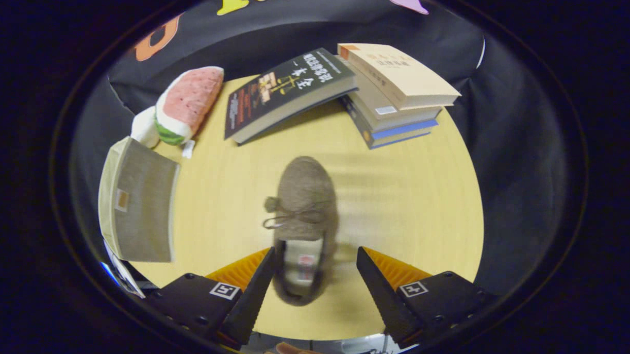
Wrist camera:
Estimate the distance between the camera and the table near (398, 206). 9.7 inches
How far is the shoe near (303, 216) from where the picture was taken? 7.1 inches
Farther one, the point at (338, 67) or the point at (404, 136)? the point at (404, 136)
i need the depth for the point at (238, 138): 11.4 inches
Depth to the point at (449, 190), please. 9.8 inches
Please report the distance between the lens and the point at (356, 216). 9.7 inches
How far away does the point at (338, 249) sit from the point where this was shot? 8.9 inches
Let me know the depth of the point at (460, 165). 10.8 inches
